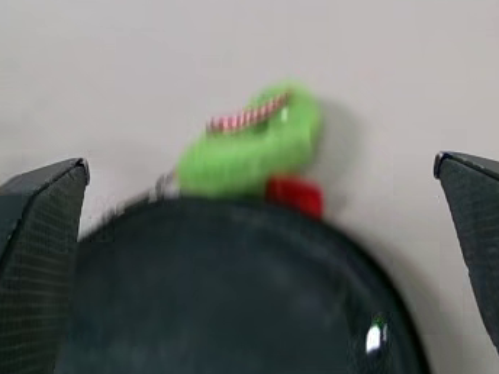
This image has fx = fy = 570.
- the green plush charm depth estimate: 24.7 cm
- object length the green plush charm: 7.1 cm
